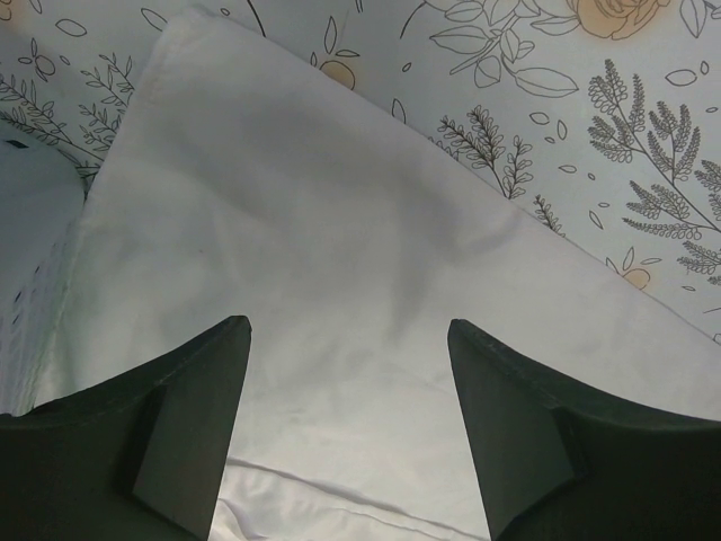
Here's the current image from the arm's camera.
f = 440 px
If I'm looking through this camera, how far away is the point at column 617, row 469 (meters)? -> 0.056 m
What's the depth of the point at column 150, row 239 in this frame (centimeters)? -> 19.3 cm
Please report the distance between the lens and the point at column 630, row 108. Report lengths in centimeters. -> 14.2 cm
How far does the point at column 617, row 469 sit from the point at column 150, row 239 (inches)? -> 7.4 in
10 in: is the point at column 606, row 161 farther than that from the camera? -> no
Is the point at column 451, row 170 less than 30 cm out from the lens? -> yes
